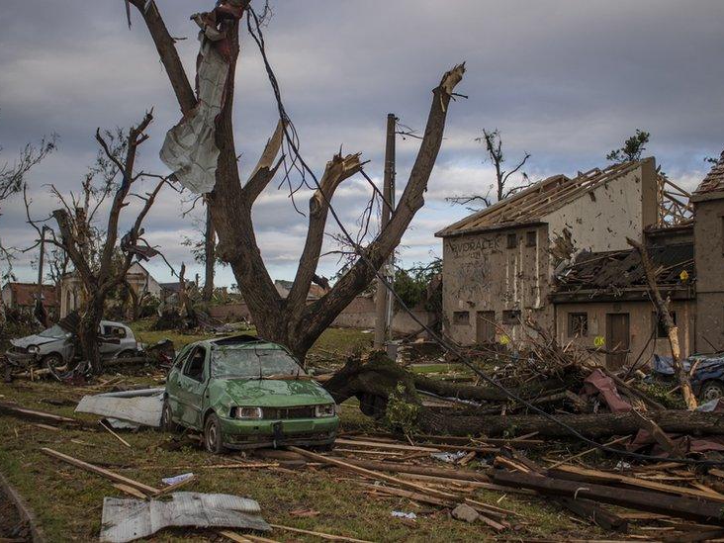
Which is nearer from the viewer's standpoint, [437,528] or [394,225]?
[437,528]

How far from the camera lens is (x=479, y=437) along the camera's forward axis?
10.5m

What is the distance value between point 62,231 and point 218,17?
14246 millimetres

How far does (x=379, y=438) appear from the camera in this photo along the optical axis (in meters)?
11.3

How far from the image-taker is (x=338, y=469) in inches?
364

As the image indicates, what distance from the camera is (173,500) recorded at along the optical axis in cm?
696

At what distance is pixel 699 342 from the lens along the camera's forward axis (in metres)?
24.5

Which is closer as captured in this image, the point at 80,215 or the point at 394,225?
the point at 394,225

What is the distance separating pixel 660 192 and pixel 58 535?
34.1 meters

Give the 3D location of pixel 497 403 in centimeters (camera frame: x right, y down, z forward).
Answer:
(216, 209, 1166)

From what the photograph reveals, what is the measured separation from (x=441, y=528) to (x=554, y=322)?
81.0 feet

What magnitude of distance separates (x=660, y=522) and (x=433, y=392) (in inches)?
225

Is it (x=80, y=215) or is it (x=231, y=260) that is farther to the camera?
(x=80, y=215)

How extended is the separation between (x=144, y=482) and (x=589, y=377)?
262 inches

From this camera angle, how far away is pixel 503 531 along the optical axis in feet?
22.0

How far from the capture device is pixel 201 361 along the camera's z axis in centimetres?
1162

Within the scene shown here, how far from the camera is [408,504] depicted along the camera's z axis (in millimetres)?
7556

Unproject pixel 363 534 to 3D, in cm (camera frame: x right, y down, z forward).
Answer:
(1, 229, 640)

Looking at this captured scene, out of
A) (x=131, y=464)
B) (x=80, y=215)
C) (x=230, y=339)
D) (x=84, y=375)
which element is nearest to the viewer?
(x=131, y=464)

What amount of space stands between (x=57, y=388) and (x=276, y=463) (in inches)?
519

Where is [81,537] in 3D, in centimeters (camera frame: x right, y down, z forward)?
(-233, 221, 618)

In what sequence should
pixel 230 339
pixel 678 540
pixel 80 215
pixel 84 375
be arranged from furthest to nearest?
pixel 80 215 > pixel 84 375 > pixel 230 339 > pixel 678 540

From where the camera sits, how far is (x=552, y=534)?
6610mm
